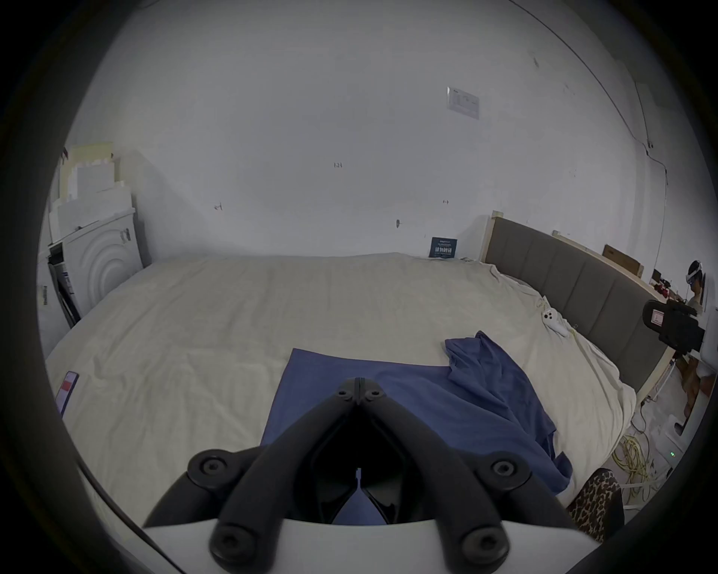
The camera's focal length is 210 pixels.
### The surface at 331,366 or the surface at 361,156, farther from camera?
the surface at 361,156

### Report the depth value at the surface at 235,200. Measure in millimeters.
roughly 921 mm

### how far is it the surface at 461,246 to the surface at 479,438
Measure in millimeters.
roughly 1156 mm

